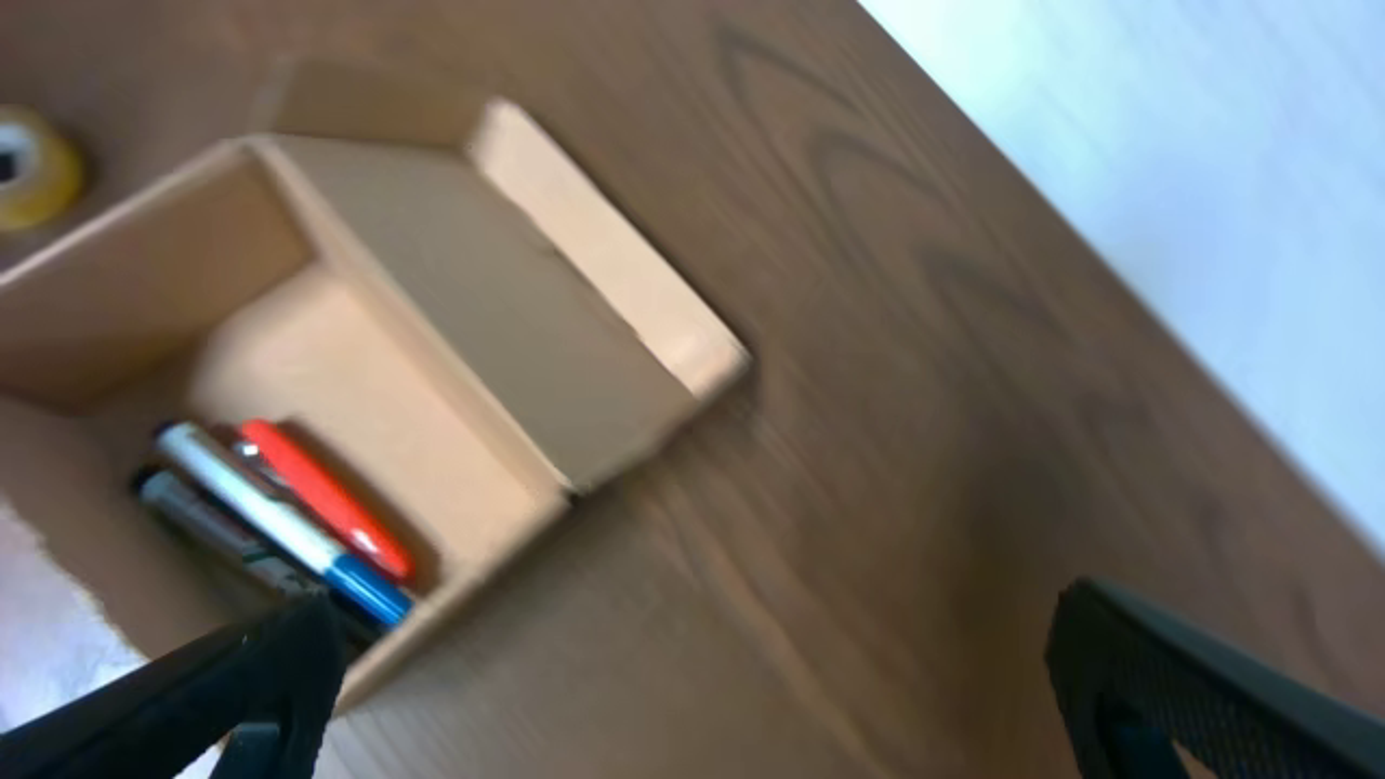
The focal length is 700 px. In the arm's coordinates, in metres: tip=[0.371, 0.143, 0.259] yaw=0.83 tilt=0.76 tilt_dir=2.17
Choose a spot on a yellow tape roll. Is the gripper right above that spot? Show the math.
Yellow tape roll: at (40, 163)
Where the gripper would land: (571, 620)
Error right in the picture ~ -0.267 m
Error up in the picture ~ 0.209 m
Picture right, in the arm's axes = (cos(yaw), sin(yaw)) = (cos(0.83), sin(0.83)) = (0.675, 0.738)
Picture up, in the arm's axes = (-sin(yaw), cos(yaw)) = (-0.738, 0.675)
Move = error right * picture right + error up * picture up = -0.267 * (0.675, 0.738) + 0.209 * (-0.738, 0.675) = (-0.334, -0.056) m
Target = tip + move = (0.371, 0.143) + (-0.334, -0.056) = (0.037, 0.087) m
Distance to move = sqrt((-0.334)**2 + (-0.056)**2) = 0.339 m
Lined up (within 0.02 m)? 0.339 >= 0.02, so no
